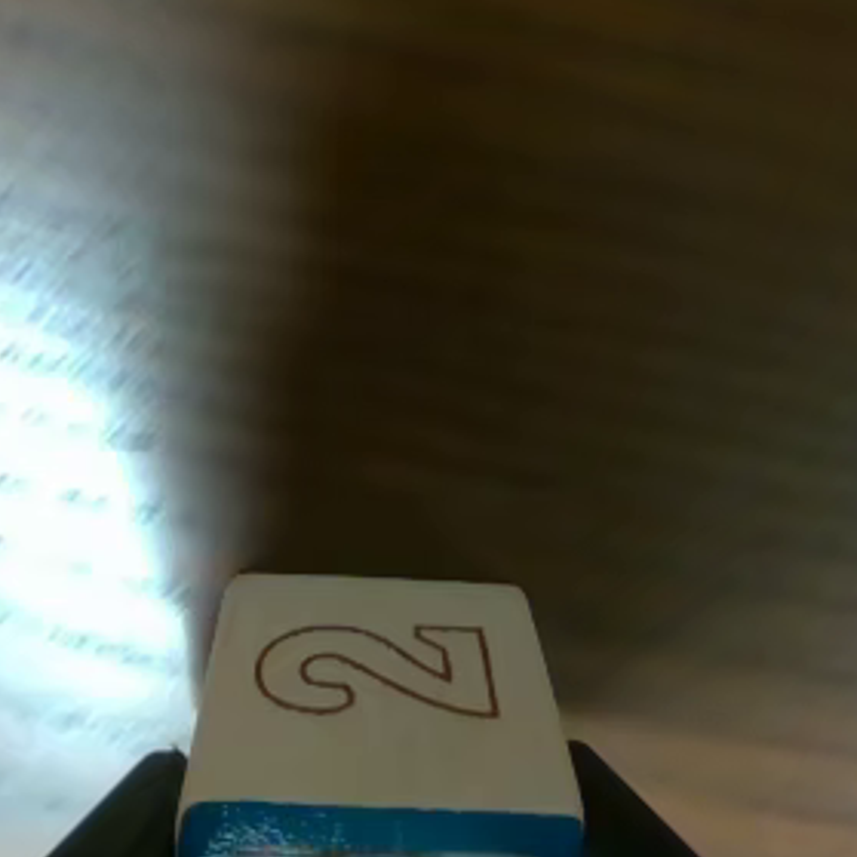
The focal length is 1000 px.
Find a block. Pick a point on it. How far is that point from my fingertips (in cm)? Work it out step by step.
Where the fingertips would meet: at (351, 826), depth ≈ 9.5 cm
Block: at (379, 806), depth ≈ 7.1 cm
Ahead = object depth - fingertip depth = 7.1 - 9.5 = -2.4 cm
Right of the fingertips ≈ 0.2 cm
Down from the fingertips ≈ -1.0 cm
Straight-line distance = √(ahead² + right² + down²) = √((-2.4)² + 0.2² + (-1.0)²) = 2.6 cm
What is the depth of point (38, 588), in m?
0.099
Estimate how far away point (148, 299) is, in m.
0.086
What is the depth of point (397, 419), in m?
0.091
